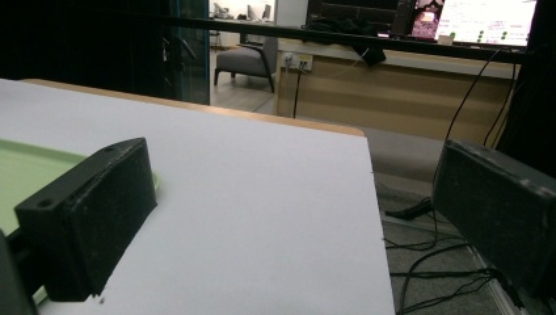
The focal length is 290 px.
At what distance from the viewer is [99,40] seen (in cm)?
118.9

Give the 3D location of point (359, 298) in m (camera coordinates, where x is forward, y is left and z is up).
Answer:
(0.184, -0.053, -0.092)

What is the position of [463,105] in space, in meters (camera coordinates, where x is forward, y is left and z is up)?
(1.364, -0.896, 0.248)

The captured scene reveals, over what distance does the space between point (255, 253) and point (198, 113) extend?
0.344 m

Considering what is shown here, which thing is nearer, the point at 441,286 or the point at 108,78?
the point at 441,286

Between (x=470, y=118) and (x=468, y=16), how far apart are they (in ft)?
2.025

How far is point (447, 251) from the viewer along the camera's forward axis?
4.310 ft

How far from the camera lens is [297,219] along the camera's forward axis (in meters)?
0.254

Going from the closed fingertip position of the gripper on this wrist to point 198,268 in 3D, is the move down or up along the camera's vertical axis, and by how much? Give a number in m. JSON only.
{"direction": "down", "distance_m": 0.071}

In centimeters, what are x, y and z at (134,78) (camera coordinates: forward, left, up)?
(136.8, 69.0, 38.1)

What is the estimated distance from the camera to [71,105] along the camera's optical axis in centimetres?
48.4

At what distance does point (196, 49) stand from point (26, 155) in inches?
59.34

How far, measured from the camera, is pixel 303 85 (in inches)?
60.86

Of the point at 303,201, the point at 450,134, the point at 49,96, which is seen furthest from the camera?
the point at 450,134

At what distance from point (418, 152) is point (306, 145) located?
79.88 inches

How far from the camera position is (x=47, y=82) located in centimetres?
65.8

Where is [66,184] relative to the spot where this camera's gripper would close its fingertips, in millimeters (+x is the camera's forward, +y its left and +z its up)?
(-49, 56, 0)

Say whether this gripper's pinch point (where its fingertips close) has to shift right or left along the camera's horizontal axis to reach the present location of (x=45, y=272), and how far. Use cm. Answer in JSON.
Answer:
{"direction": "left", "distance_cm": 5.8}

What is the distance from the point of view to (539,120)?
972mm

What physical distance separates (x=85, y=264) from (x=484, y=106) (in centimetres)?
165.2

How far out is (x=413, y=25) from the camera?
163.7cm

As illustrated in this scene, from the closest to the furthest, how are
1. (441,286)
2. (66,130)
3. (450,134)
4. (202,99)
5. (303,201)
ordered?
(303,201), (66,130), (441,286), (450,134), (202,99)

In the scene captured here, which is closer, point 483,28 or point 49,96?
point 49,96

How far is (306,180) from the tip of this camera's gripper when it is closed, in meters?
0.208

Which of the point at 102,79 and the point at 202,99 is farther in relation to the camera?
the point at 202,99

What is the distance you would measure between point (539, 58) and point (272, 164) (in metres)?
1.114

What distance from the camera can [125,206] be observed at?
7.7 cm
